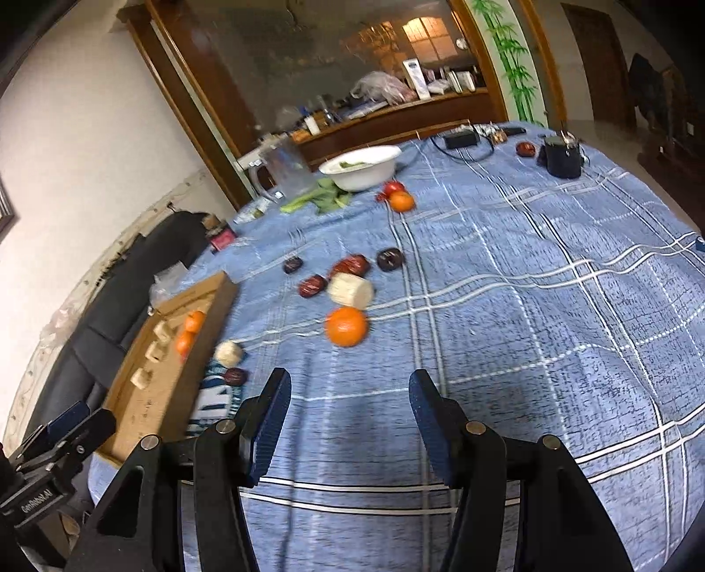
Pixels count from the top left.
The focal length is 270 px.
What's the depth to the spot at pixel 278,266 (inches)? ~15.0in
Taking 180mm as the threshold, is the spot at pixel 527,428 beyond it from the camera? no
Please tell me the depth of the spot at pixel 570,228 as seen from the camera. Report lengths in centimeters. ~19.7cm
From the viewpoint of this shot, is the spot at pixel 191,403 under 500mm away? yes
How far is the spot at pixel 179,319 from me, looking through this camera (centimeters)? ~41.2cm
